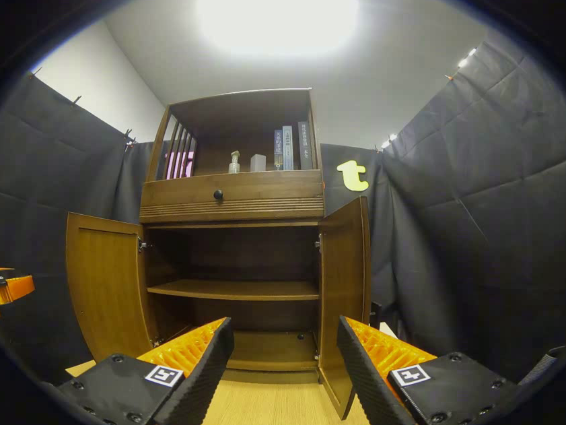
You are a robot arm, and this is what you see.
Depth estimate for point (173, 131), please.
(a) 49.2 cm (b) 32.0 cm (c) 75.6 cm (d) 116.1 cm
c
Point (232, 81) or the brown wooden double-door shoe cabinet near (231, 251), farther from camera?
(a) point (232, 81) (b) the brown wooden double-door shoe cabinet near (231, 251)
a
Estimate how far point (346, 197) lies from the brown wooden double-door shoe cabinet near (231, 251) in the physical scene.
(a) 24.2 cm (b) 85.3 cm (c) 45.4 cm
b
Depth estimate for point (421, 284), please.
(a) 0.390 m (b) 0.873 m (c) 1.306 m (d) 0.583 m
b
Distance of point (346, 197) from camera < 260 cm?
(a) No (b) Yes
b
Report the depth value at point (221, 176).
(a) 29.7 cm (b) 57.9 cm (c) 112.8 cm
b
